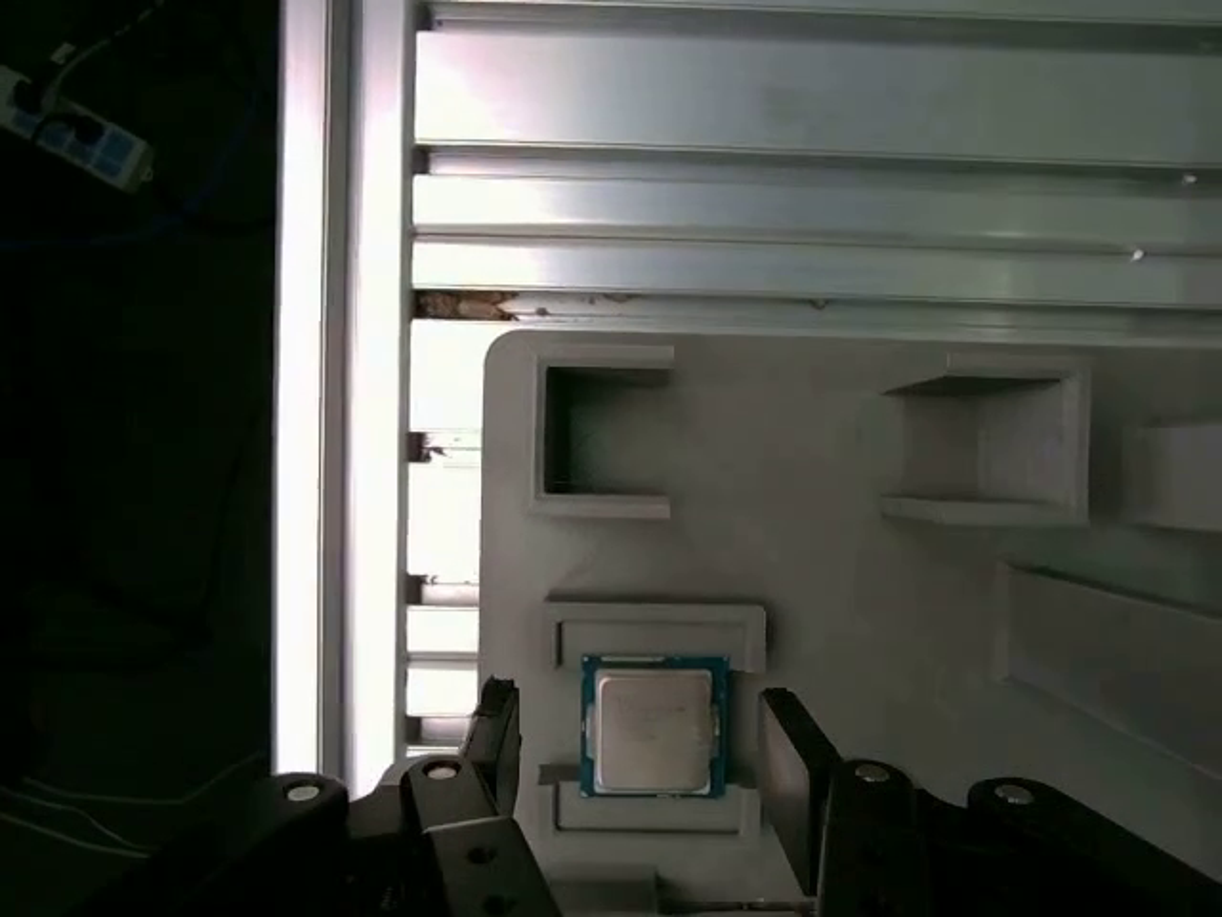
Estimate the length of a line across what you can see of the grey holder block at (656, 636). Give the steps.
Real size ≈ 5.6 cm
Edges: (546, 634), (764, 638)
Size in pixels = √((764 − 546)² + (638 − 634)²) = 218 px
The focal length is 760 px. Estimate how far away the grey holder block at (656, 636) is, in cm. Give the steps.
Depth = focal length × real size ÷ size in pixels = 760 × 5.6 ÷ 218 = 19.5 cm
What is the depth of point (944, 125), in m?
0.211
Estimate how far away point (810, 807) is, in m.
0.112
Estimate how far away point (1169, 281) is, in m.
0.213
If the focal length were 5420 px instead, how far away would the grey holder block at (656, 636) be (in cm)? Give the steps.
Depth = focal length × real size ÷ size in pixels = 5420 × 5.6 ÷ 218 = 139.2 cm
